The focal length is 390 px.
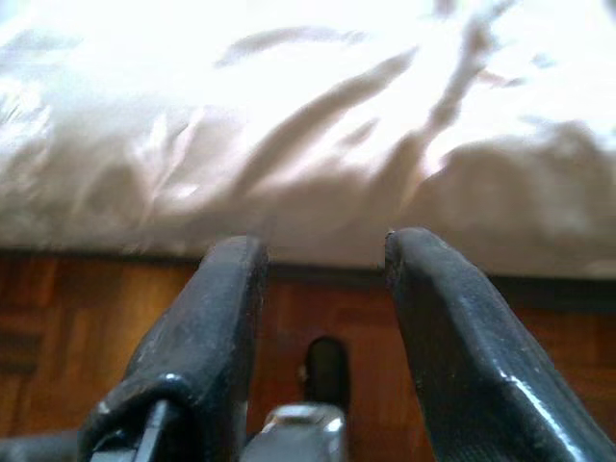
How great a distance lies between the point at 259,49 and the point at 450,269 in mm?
267

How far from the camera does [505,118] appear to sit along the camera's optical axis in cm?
27.9

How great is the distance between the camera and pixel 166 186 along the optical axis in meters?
0.31

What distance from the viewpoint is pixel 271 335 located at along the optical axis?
699 mm

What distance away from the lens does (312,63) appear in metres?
0.29

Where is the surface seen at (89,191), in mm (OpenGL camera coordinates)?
(-178, 30, -320)

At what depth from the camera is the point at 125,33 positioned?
294 millimetres

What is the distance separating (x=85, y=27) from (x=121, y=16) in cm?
2.9

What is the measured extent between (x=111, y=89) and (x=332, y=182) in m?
0.18

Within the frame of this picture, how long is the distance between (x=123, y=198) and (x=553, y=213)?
1.151 feet

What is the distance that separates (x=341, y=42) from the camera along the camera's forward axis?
0.29 m

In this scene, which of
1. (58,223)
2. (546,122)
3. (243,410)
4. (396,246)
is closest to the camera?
(243,410)

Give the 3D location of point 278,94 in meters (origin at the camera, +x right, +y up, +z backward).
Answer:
(-0.018, 0.099, -0.285)

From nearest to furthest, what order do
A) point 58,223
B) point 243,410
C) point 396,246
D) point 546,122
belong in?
point 243,410 < point 396,246 < point 546,122 < point 58,223

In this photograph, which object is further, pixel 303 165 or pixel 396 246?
pixel 303 165

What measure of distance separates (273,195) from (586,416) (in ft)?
0.87

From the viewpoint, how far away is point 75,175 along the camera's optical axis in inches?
12.23

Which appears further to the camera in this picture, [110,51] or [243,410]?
[110,51]

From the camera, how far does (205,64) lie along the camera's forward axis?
0.29 m

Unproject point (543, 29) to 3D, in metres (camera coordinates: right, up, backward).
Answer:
(0.187, 0.154, -0.294)

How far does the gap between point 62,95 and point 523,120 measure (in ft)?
1.13

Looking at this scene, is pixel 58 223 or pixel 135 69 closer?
pixel 135 69

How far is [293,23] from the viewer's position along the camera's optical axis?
0.960 ft
